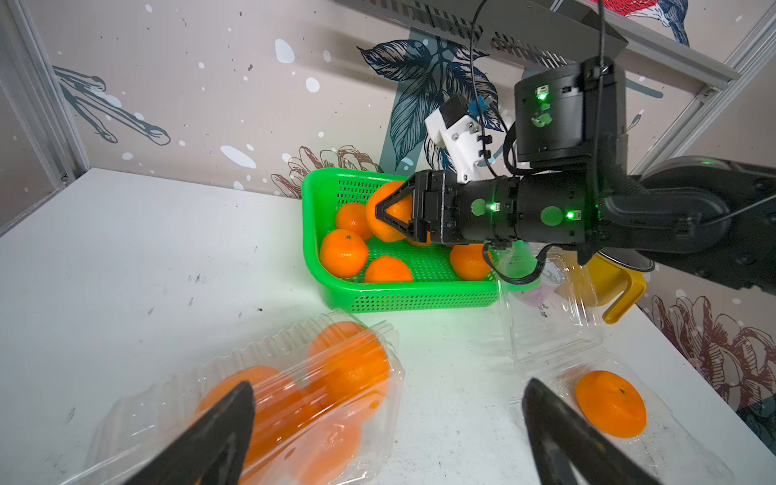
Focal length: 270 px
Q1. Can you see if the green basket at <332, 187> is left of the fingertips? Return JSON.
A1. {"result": true}

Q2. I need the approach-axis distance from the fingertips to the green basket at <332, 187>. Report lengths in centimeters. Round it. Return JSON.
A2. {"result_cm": 42}

